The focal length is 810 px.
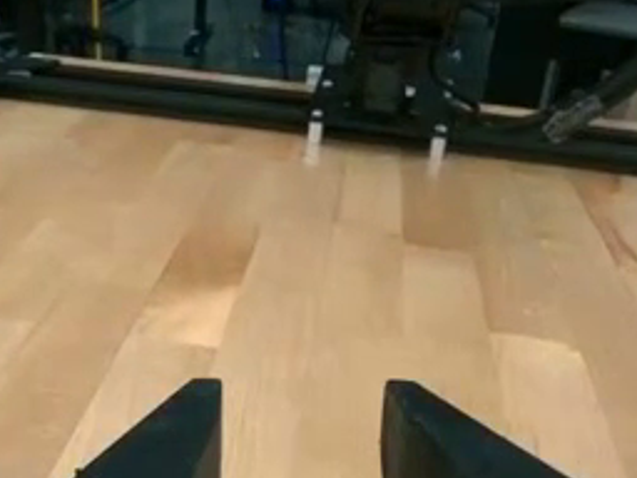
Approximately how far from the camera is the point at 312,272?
1.636ft

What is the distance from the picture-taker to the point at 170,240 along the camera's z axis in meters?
0.517

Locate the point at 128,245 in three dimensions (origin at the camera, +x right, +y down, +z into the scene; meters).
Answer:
(-0.122, 0.004, 0.506)

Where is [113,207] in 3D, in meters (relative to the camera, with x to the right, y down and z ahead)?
(-0.145, -0.022, 0.556)

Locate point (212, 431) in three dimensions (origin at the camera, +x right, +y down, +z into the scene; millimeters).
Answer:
(-12, 21, 87)

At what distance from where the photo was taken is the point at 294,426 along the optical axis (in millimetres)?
360

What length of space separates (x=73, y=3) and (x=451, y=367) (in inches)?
90.74

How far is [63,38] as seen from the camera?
2.459m

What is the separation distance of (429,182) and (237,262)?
8.75 inches

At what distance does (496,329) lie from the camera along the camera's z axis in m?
0.460

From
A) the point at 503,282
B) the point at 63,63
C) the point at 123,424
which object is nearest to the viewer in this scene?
the point at 123,424

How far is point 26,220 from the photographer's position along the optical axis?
20.45 inches

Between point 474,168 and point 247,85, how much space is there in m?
0.249

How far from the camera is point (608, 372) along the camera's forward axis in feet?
1.429

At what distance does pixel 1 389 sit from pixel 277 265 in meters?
0.197

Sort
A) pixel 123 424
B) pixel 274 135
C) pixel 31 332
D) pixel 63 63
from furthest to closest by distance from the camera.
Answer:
pixel 63 63 > pixel 274 135 > pixel 31 332 > pixel 123 424

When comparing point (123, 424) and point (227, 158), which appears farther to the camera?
point (227, 158)

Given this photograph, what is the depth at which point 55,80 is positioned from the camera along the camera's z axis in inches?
30.68

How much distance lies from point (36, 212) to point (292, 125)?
292 mm

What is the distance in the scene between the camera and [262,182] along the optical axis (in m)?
0.626

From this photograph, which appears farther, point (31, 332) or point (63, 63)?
point (63, 63)

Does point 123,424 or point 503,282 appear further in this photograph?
point 503,282

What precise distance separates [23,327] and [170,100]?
39.7 cm
